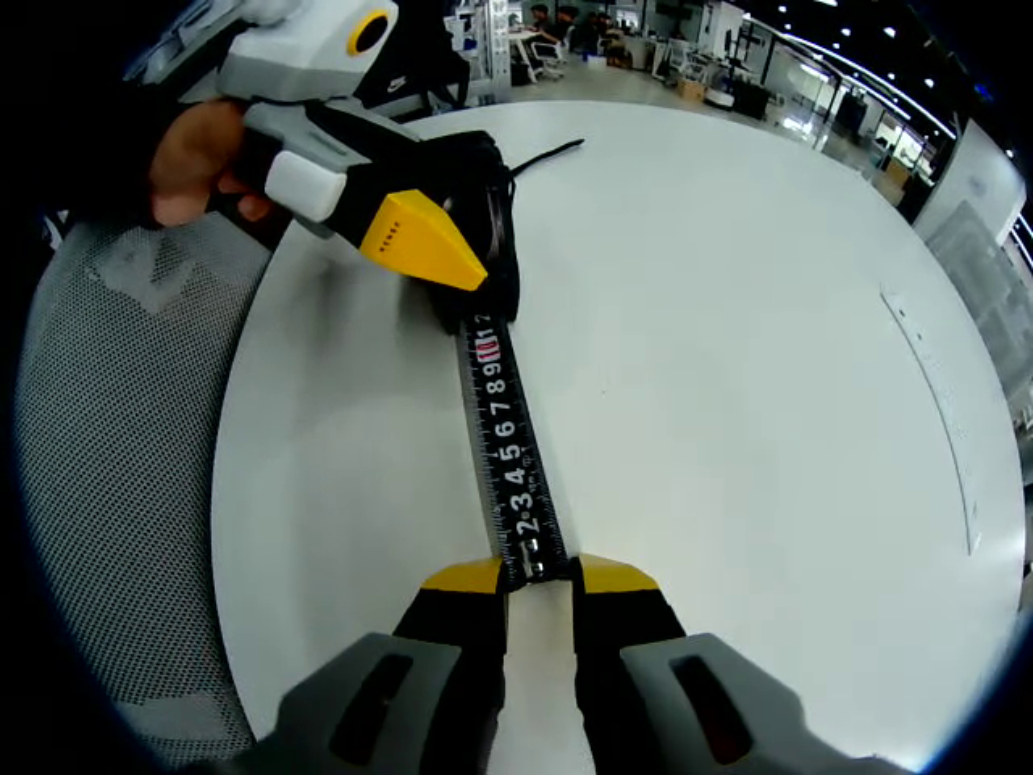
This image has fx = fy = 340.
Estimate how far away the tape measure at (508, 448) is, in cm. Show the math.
Physical span ≈ 2.5 cm
Edges: (474, 457), (535, 442)
Span in pixels = √((535 − 474)² + (457 − 442)²) = 63 px
Depth = focal length × physical span ÷ span in pixels = 340 × 2.5 ÷ 63 = 13.5 cm
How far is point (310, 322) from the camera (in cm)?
18.6
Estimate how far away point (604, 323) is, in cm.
17.7
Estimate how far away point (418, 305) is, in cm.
18.6
